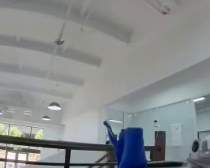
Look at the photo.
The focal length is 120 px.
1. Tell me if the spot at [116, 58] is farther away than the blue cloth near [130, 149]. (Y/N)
Y
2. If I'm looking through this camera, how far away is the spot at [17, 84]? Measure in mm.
The spot at [17, 84] sits about 4522 millimetres away.
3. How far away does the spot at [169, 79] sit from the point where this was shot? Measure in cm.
Somewhere near 225.7 centimetres.
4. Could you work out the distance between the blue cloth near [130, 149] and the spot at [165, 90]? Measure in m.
4.436 metres or so.
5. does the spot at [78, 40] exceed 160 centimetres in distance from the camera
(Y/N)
Y
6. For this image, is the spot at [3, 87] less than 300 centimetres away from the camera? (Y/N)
N
